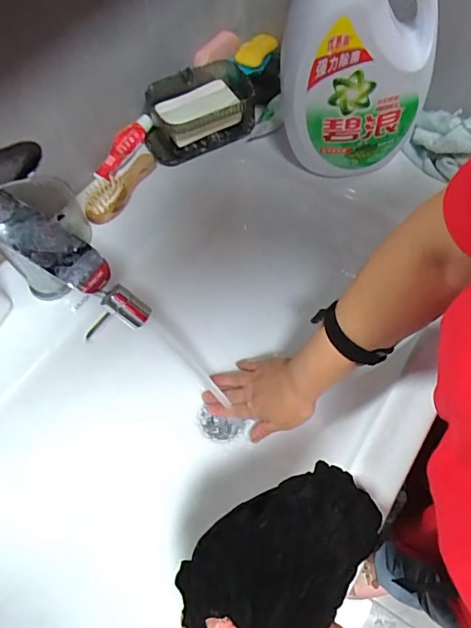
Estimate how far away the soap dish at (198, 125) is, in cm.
62.7
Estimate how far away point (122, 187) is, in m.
0.583
